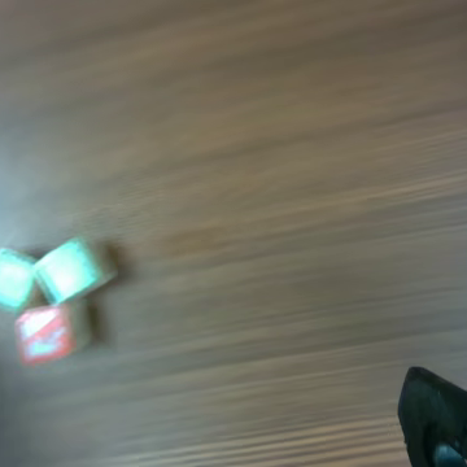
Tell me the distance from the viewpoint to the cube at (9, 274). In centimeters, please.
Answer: The cube at (9, 274) lies at roughly 25.8 cm from the camera.
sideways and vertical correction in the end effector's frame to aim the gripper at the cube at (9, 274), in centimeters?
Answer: The in-plane displacement from the gripper axis to the cube at (9, 274) amounts to 11.6 cm left and 5.9 cm down.
